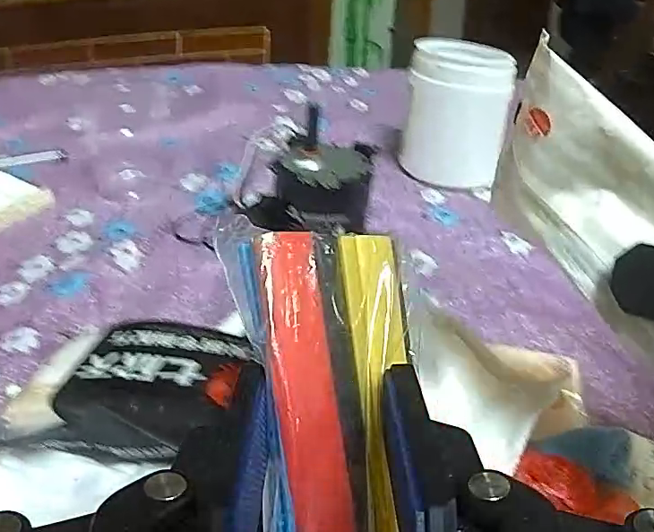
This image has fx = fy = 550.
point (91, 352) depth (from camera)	0.184 meters
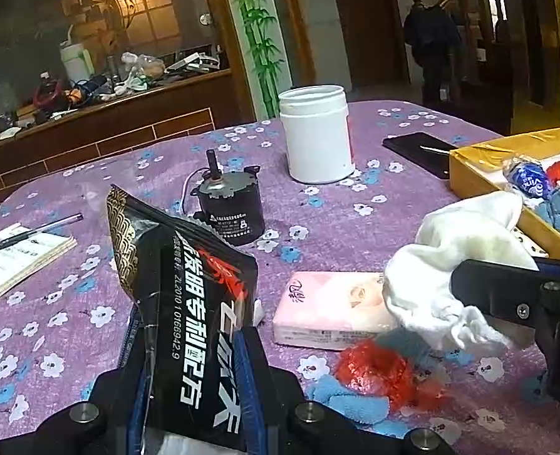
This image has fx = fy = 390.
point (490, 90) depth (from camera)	2.738 meters
